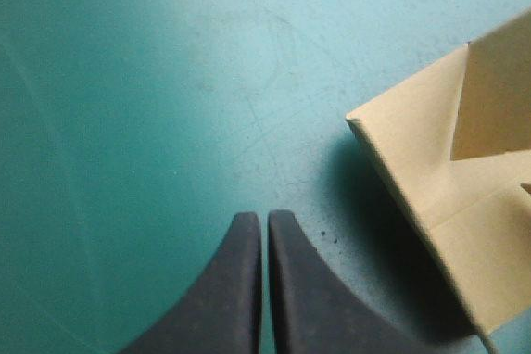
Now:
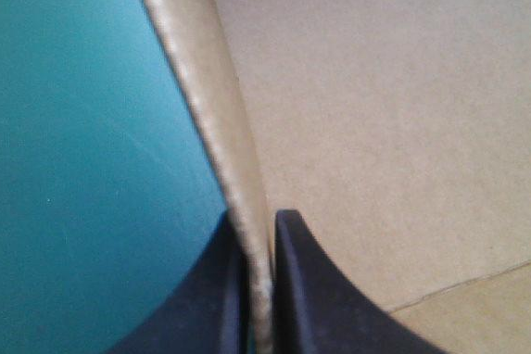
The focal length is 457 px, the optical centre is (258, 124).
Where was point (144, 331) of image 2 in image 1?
on the gripper
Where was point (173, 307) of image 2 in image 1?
on the gripper
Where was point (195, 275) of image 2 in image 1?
on the gripper
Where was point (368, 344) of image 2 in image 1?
on the gripper
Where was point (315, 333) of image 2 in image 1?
on the gripper
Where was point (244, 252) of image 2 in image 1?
on the gripper
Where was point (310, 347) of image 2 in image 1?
on the gripper
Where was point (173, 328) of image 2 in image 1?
on the gripper
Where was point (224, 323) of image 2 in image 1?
on the gripper
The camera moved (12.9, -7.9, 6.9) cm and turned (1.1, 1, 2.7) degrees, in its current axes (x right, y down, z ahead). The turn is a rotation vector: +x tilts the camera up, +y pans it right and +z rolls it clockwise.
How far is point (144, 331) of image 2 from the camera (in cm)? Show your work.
Match in image 1: it moves with the camera, so can't triangulate
Depth by eye: about 6.8 cm
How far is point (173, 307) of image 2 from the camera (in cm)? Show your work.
Match in image 1: it moves with the camera, so can't triangulate
Depth by eye: about 7.5 cm
